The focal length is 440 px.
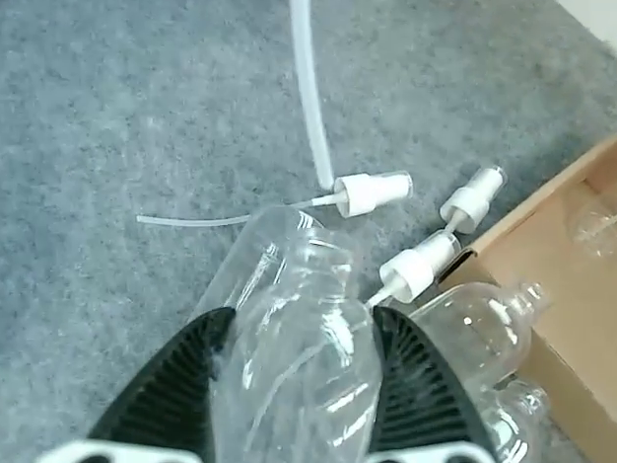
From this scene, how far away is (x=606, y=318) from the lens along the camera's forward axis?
9.80 inches

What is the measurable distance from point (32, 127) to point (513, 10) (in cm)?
38.1

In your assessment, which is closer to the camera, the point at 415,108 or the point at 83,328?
the point at 83,328

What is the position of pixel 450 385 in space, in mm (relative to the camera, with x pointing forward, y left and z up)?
(91, -29, -32)

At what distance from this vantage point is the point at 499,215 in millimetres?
273

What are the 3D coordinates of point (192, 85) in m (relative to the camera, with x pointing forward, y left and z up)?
(0.278, 0.072, 0.091)

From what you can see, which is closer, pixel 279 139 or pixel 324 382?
pixel 324 382

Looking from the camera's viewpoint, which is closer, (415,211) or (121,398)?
(121,398)

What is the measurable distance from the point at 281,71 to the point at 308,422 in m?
0.23

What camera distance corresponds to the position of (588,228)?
27.9 centimetres

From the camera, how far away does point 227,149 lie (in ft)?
0.85

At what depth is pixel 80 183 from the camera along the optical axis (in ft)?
0.76

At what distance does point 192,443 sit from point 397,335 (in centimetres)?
5.4

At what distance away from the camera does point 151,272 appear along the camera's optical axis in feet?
0.71

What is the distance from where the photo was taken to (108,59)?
27.6 cm

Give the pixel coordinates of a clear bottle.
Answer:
(287,271)

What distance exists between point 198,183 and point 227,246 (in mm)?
41

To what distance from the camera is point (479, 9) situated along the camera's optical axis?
1.230 ft
